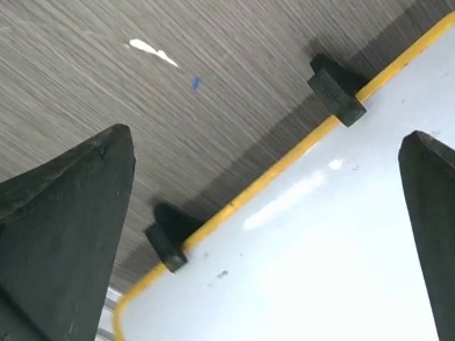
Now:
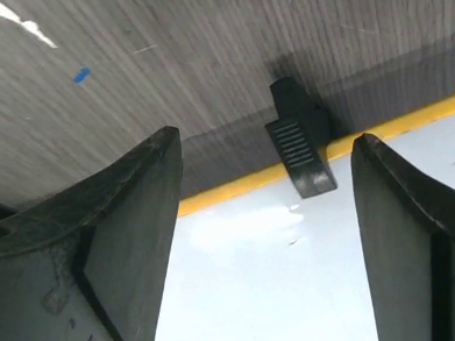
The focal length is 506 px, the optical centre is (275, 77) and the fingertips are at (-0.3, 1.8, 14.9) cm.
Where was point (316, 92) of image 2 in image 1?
[348, 65]
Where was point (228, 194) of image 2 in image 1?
[303, 149]
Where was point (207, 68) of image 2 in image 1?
[267, 61]
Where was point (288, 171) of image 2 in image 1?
[337, 117]
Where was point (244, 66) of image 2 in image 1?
[290, 54]
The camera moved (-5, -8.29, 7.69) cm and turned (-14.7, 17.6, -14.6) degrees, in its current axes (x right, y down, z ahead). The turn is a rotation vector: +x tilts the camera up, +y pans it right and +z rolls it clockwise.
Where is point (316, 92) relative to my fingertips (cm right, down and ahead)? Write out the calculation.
Same point in image 1: (348, 65)
Lens distortion: small
Without the rotation = (348, 65) rotated by (14.7, -17.6, 14.6) degrees = (210, -69)
Parallax in y = -69 − 92 = -161 px
Pixels from centre = -69 − 77 = -146 px
Depth = (focal length × move down − pixels from centre × move ahead) ÷ parallax = (506 × (-8.29) − (-146) × 7.69) ÷ (-161) = (-4194.74 − (-1122.74)) ÷ (-161) = -3072 ÷ (-161) = 19.1 cm
Right of the camera = (x − centre x) × depth ÷ focal length = (316 − 275) × 19.1 ÷ 506 = 1.5 cm
Down from the camera = (y − centre y) × depth ÷ focal length = (92 − 77) × 19.1 ÷ 506 = 0.6 cm
Offset = (right, down, depth) − fingertips = (1.5, 0.6, 19.1) − (-0.3, 1.8, 14.9) = (1.8, -1.2, 4.2) cm
Is that point where the fingertips would close? no
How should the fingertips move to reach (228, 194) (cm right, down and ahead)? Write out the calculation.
Same point in image 1: (303, 149)
Lens distortion: small
Without the rotation = (303, 149) rotated by (14.7, -17.6, 14.6) degrees = (143, 3)
Parallax in y = 3 − 194 = -191 px
Pixels from centre = 3 − 77 = -74 px
Depth = (focal length × move down − pixels from centre × move ahead) ÷ parallax = (506 × (-8.29) − (-74) × 7.69) ÷ (-191) = (-4194.74 − (-569.06)) ÷ (-191) = -3625.68 ÷ (-191) = 19.0 cm
Right of the camera = (x − centre x) × depth ÷ focal length = (228 − 275) × 19.0 ÷ 506 = -1.8 cm
Down from the camera = (y − centre y) × depth ÷ focal length = (194 − 77) × 19.0 ÷ 506 = 4.4 cm
Offset = (right, down, depth) − fingertips = (-1.8, 4.4, 19.0) − (-0.3, 1.8, 14.9) = (-1.5, 2.6, 4.1) cm
Is that point where the fingertips would close? no
